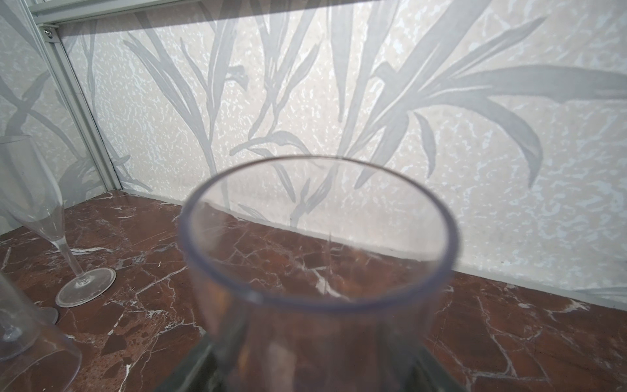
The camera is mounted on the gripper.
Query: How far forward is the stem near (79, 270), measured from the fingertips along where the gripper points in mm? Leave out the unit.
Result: 189
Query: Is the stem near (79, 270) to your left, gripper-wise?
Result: yes
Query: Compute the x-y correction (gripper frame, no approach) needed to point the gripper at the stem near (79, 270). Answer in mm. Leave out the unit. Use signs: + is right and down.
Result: (-332, 149)
